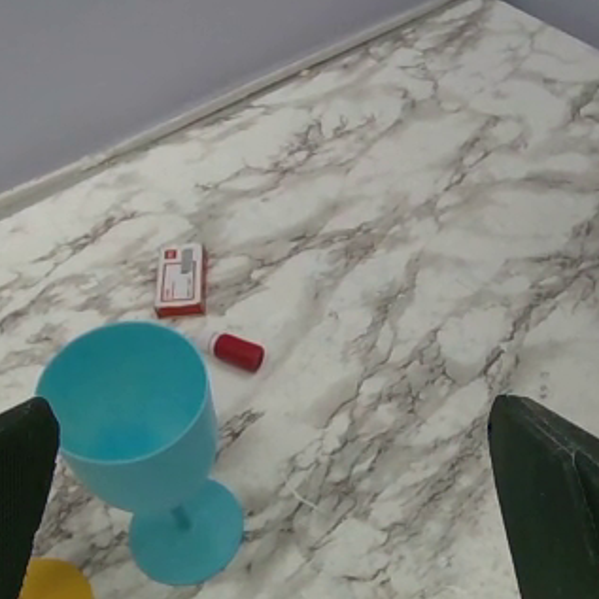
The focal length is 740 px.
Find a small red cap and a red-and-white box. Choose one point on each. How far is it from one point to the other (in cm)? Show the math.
Small red cap: pixel (237, 350), depth ≈ 55.1 cm
Red-and-white box: pixel (182, 263), depth ≈ 61.3 cm
Offset in the image plane ≈ 8.6 cm
Depth offset = 61.3 - 55.1 = 6.2 cm
Distance = sqrt(offset in the image plane^2 + depth offset^2) = sqrt(8.6^2 + 6.2^2) = 10.6 cm
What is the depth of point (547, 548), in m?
0.116
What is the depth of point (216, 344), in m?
0.555
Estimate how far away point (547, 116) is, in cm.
73.4
